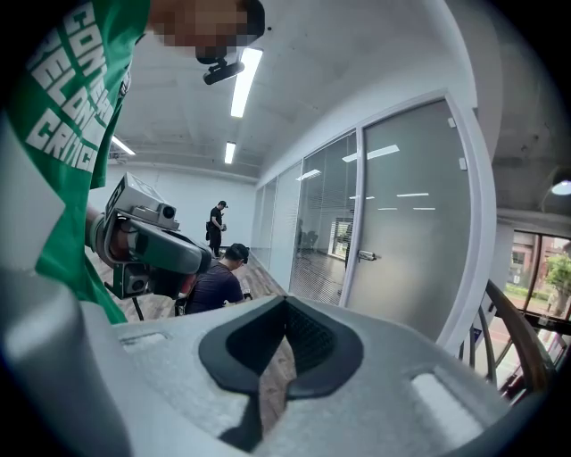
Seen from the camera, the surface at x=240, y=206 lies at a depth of 4.9 m.
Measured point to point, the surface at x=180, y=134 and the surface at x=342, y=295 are 5.8 m apart.
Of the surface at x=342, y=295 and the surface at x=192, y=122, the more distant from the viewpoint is the surface at x=192, y=122.
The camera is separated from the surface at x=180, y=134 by 3.1 m.
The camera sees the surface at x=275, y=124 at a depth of 2.9 m.
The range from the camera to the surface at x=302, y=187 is 2.2 m.
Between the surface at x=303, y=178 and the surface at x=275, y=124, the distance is 2.0 m.
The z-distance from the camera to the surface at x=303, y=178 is 2.2 m.
